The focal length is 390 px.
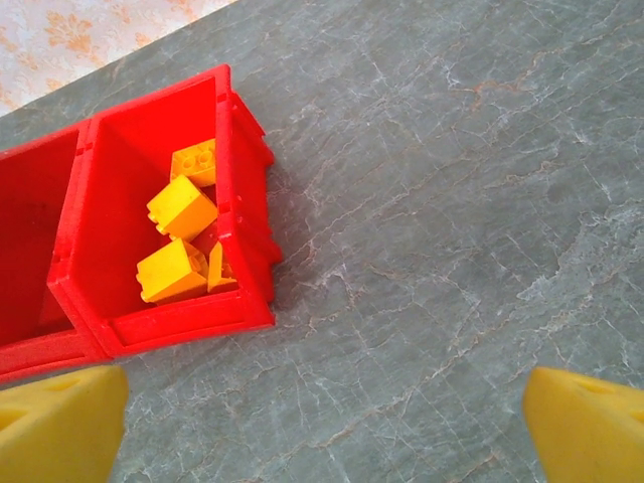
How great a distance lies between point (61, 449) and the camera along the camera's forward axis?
71mm

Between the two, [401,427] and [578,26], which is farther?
[578,26]

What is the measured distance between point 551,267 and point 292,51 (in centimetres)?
30.2

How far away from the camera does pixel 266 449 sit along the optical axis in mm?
238

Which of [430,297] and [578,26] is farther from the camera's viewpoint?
[578,26]

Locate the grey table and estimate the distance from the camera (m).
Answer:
[453,201], 0.266 m

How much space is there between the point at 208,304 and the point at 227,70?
163mm

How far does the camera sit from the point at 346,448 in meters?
0.225

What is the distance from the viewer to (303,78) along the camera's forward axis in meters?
0.363

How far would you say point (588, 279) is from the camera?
22.1cm

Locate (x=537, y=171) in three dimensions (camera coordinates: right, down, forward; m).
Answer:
(0.139, -0.044, 0.256)

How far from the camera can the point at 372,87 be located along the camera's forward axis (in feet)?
1.090

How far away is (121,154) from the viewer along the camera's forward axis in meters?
0.311

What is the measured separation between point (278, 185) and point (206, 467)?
0.670 ft

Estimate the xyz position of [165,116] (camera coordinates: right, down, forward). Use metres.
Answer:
(-0.124, -0.095, 0.303)

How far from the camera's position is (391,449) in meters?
0.217

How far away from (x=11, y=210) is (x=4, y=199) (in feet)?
0.034

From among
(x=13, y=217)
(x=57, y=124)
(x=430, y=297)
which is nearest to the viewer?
(x=430, y=297)
